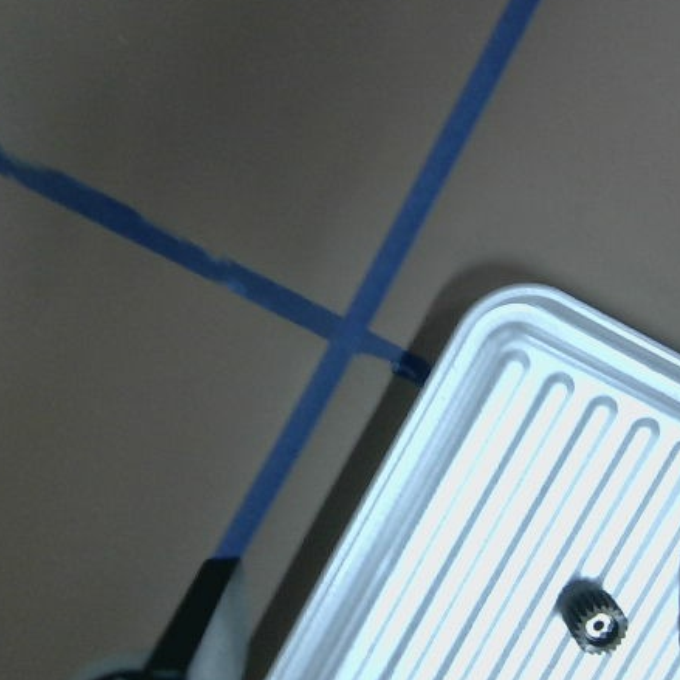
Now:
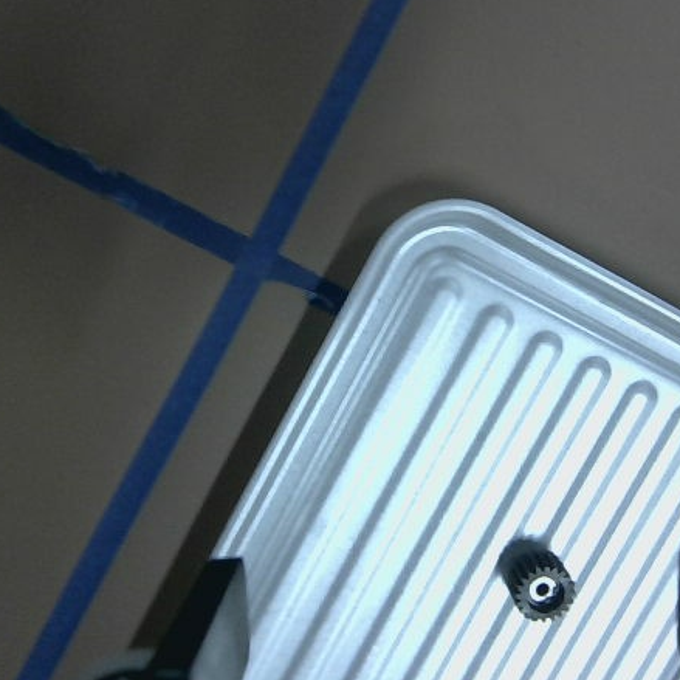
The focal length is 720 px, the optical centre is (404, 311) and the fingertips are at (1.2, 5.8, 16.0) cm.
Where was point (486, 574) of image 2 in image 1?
[546, 611]
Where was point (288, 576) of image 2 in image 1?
[372, 615]
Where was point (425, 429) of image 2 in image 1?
[494, 483]
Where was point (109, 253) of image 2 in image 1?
[222, 331]
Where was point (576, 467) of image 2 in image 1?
[628, 515]
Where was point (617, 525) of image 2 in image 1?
[663, 567]
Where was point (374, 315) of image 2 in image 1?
[451, 383]
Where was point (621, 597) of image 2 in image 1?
[667, 632]
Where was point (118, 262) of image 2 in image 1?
[229, 339]
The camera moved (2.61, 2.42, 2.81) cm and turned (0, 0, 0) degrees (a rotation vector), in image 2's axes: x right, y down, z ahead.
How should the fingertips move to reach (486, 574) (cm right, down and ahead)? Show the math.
In image 1: (546, 611)
Lens distortion: small
Without the rotation = (546, 611) rotated by (0, 0, 0) degrees = (546, 611)
Disparity in x = 546 − 486 = 60 px
Pixels from centre = 546 − 404 = 142 px
Depth = (focal length × move right − pixels from centre × move ahead) ÷ disparity = (720 × 2.61 − 142 × 2.81) ÷ 60 = (1879.2 − 399.02) ÷ 60 = 1480.18 ÷ 60 = 24.7 cm
Right of the camera = (x − centre x) × depth ÷ focal length = (486 − 404) × 24.7 ÷ 720 = 2.8 cm
Down from the camera = (y − centre y) × depth ÷ focal length = (574 − 311) × 24.7 ÷ 720 = 9.0 cm
Offset = (right, down, depth) − fingertips = (2.8, 9.0, 24.7) − (1.2, 5.8, 16.0) = (1.6, 3.2, 8.7) cm
Is that point where the fingertips would close? no
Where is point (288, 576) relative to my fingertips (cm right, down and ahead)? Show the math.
In image 1: (372, 615)
Lens distortion: small
Without the rotation = (372, 615) rotated by (0, 0, 0) degrees = (372, 615)
Disparity in x = 372 − 288 = 84 px
Pixels from centre = 372 − 404 = -32 px
Depth = (focal length × move right − pixels from centre × move ahead) ÷ disparity = (720 × 2.61 − (-32) × 2.81) ÷ 84 = (1879.2 − (-89.92)) ÷ 84 = 1969.12 ÷ 84 = 23.4 cm
Right of the camera = (x − centre x) × depth ÷ focal length = (288 − 404) × 23.4 ÷ 720 = -3.8 cm
Down from the camera = (y − centre y) × depth ÷ focal length = (576 − 311) × 23.4 ÷ 720 = 8.6 cm
Offset = (right, down, depth) − fingertips = (-3.8, 8.6, 23.4) − (1.2, 5.8, 16.0) = (-5.0, 2.8, 7.4) cm
Is that point where the fingertips would close? no
